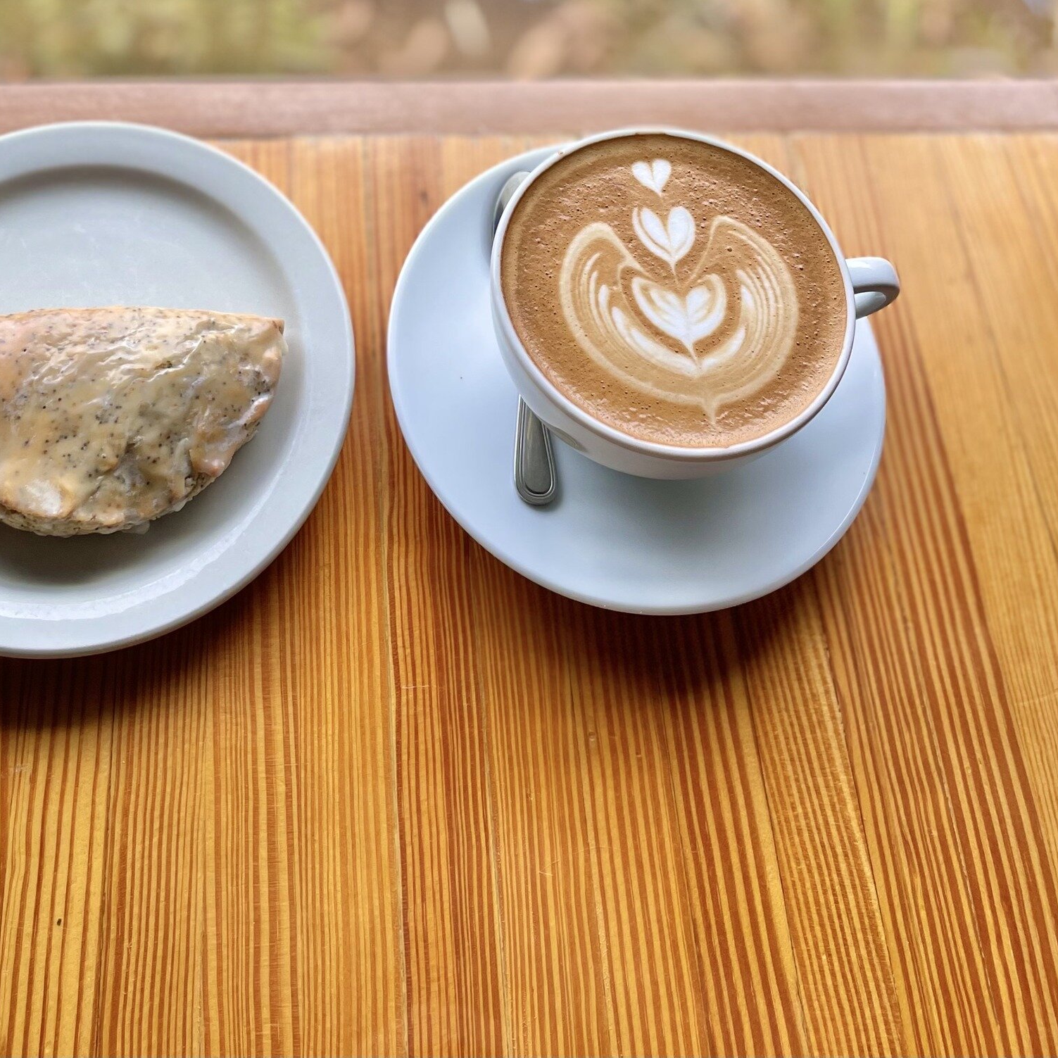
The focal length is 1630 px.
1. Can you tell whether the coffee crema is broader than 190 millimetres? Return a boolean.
false
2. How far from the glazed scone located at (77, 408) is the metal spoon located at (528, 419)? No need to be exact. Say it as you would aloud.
one hundred thirty-eight millimetres
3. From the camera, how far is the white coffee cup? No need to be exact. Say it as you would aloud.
four hundred sixty-seven millimetres
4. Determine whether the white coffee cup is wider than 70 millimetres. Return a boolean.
true
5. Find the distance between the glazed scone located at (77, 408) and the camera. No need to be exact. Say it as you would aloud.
four hundred ninety-nine millimetres
